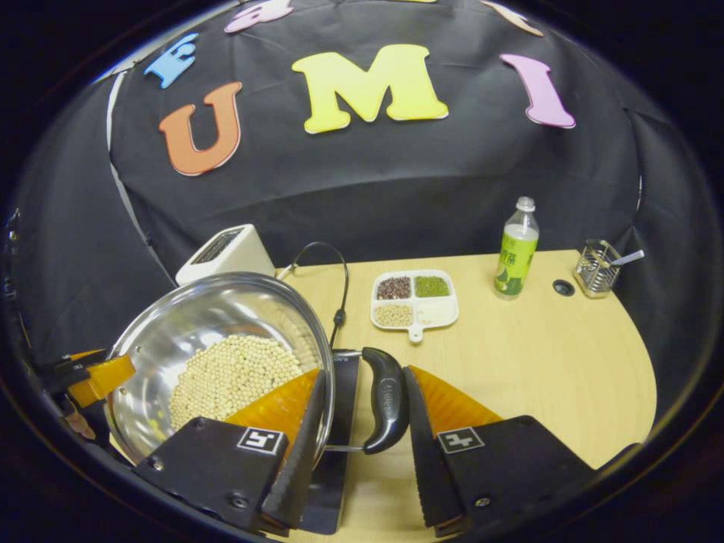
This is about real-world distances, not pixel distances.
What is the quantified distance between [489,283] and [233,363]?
1.538ft

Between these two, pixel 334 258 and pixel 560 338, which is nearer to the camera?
pixel 560 338

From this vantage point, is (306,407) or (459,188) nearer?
(306,407)

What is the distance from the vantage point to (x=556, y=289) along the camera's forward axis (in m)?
0.386

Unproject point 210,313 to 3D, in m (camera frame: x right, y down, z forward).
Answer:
(-0.166, 0.051, 0.224)

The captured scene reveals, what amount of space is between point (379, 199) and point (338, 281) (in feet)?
0.851

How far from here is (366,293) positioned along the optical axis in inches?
19.09

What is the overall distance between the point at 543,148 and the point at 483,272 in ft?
1.458

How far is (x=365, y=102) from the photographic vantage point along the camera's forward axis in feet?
1.493

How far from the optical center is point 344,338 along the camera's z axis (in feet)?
1.309

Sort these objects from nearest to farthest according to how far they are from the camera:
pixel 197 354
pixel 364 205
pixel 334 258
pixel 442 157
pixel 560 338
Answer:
pixel 197 354
pixel 560 338
pixel 442 157
pixel 364 205
pixel 334 258

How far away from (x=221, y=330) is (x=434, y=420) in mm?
236

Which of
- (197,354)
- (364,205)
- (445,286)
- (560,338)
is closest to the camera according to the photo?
(197,354)

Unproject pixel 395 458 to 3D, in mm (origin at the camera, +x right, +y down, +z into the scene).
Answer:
(42, 257, 206)

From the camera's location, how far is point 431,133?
48.1 centimetres

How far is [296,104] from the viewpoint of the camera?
0.456m

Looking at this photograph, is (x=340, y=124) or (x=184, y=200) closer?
(x=340, y=124)

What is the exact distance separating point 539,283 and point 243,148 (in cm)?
80.9

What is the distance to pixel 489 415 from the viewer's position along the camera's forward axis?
0.076 m

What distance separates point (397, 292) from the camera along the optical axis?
0.458 m

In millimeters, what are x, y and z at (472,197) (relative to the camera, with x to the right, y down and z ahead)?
(287, -221, 555)

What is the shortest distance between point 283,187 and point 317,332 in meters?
0.553

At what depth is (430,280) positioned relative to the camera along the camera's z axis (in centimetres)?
47.1
